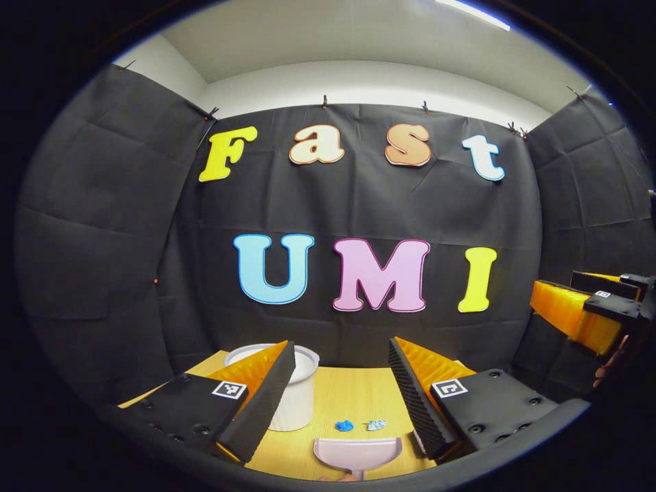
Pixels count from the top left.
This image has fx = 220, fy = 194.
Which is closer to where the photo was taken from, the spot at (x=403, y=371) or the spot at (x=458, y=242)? The spot at (x=403, y=371).
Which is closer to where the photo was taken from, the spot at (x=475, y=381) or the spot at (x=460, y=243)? The spot at (x=475, y=381).
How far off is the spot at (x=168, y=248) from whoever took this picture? 30.6 inches.
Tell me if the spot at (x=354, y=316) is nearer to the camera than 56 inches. Yep.
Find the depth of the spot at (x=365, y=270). 28.9 inches.
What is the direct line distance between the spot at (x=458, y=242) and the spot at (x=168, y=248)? 47.0 inches.
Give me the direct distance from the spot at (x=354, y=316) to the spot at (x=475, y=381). 27.9 inches.
